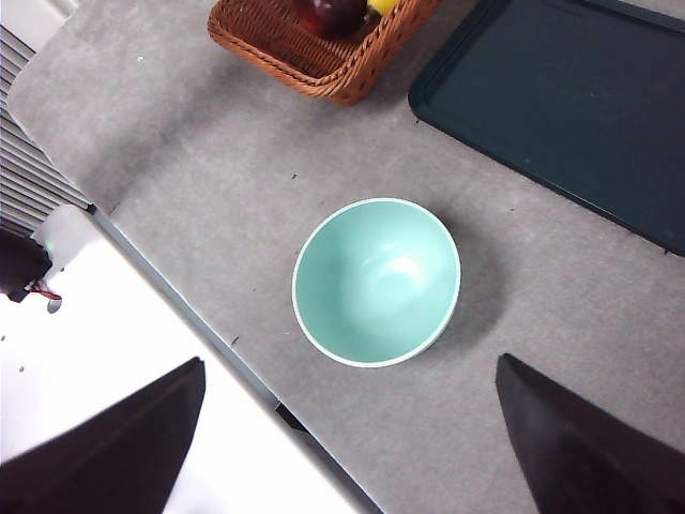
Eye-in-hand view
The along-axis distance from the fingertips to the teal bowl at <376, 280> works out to 24 centimeters.
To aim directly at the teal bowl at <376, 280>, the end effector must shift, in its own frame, down.
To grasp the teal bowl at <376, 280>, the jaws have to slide right.
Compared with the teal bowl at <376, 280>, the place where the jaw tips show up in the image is lower.
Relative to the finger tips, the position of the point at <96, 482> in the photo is lower.
